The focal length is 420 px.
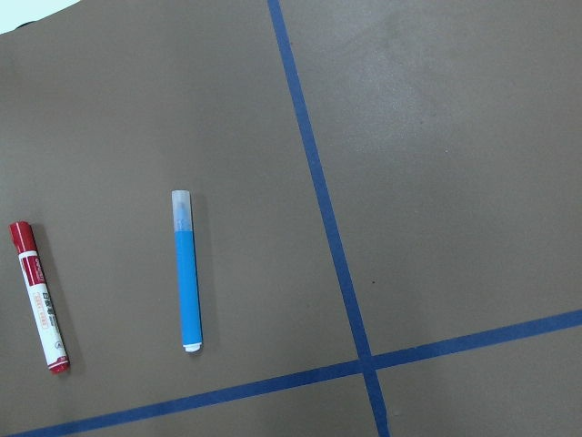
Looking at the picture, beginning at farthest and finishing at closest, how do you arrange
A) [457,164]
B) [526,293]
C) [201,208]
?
[201,208], [457,164], [526,293]

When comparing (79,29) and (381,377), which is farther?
(79,29)

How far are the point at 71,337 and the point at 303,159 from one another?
26.1cm

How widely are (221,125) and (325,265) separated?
15.4 cm

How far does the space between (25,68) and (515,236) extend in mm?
485

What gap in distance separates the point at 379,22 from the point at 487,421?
31.8 centimetres

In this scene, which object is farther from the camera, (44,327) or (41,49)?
(41,49)

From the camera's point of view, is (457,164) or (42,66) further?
(42,66)

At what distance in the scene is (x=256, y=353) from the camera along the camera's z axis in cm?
33.5

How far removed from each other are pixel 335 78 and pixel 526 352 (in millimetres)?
254

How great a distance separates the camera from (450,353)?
30.3 centimetres

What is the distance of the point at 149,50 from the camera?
0.401 m

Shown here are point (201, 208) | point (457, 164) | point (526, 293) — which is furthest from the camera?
point (201, 208)

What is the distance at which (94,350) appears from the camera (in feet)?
1.213

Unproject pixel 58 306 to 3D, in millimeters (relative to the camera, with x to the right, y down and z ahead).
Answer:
(-213, 82, 384)

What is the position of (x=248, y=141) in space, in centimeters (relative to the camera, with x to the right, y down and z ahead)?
(-3.7, -6.5, 36.4)

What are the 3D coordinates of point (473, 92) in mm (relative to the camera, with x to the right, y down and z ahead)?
(142, -97, 326)

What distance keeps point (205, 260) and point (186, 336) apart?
0.063 meters

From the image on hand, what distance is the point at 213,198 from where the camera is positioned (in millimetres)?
363

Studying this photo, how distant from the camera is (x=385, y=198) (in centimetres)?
33.0

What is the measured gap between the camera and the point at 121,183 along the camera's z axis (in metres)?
0.387

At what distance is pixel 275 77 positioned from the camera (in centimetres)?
36.6

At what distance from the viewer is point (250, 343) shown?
338 mm
